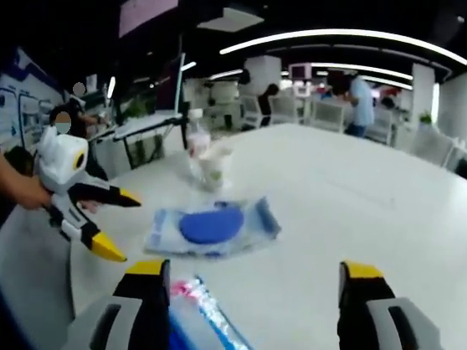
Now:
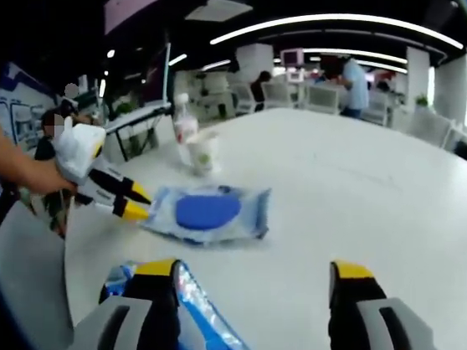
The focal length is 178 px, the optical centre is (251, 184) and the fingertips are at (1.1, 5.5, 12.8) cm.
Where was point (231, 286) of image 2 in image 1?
[241, 297]
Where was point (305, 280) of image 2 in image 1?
[309, 291]
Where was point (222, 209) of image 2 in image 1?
[231, 224]
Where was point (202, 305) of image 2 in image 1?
[214, 315]
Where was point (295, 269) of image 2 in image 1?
[299, 280]
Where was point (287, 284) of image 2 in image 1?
[292, 294]
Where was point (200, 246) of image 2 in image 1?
[212, 259]
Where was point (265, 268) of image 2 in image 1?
[272, 279]
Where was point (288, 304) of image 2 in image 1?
[294, 313]
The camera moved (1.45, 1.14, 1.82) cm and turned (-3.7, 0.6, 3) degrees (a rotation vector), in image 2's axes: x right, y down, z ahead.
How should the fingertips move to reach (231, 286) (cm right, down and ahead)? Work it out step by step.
In image 1: (241, 297)
Lens distortion: too large to triangulate
Estimated depth ≈ 16.9 cm
Right of the camera ≈ -2.1 cm
Down from the camera ≈ 11.0 cm
From the fingertips = (right, down, depth) − fingertips = (-2.1, 11.0, 16.9) − (1.1, 5.5, 12.8) = (-3.2, 5.5, 4.1) cm
Would closing now pinch that exact spot? no
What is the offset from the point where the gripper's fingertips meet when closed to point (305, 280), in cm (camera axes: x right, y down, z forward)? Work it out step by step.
In image 1: (309, 291)
Lens distortion: too large to triangulate
Estimated depth ≈ 16.6 cm
Right of the camera ≈ 5.9 cm
Down from the camera ≈ 10.4 cm
From the fingertips = (right, down, depth) − fingertips = (5.9, 10.4, 16.6) − (1.1, 5.5, 12.8) = (4.8, 4.9, 3.8) cm
Would closing now pinch that exact spot? no
